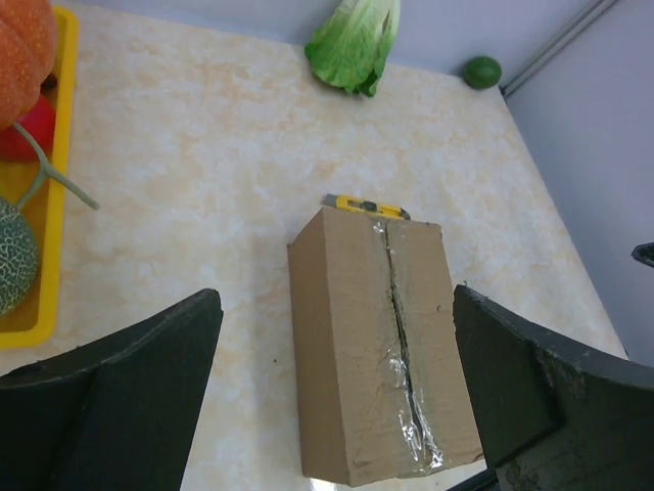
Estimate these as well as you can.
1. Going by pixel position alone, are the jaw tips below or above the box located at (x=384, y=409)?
above
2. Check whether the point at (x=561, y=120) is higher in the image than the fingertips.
yep
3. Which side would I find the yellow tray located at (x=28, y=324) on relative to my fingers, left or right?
left
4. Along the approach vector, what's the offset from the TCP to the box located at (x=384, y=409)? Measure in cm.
4.3
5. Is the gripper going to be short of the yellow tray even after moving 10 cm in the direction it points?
nope
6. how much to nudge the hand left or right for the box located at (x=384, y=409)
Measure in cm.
right by 4.8
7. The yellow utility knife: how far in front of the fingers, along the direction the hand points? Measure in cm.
34.6
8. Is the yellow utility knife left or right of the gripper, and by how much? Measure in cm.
right by 0.6
